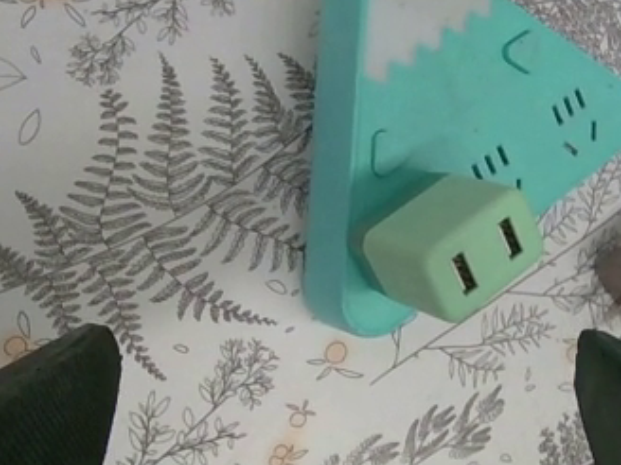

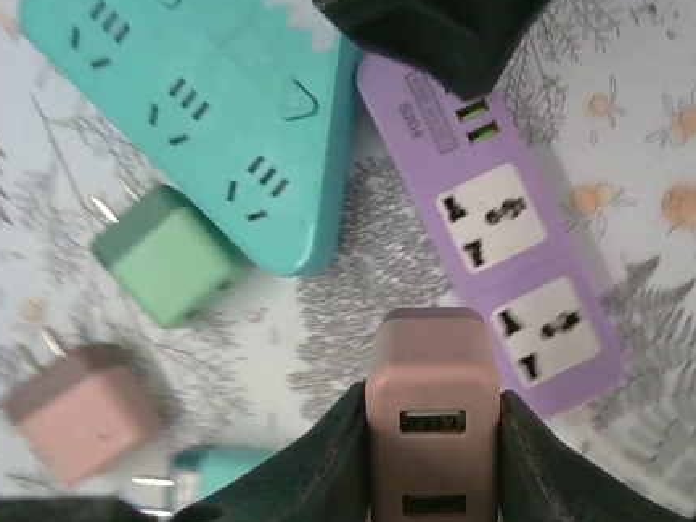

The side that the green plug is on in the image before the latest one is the right.
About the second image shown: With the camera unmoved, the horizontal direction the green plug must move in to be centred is right.
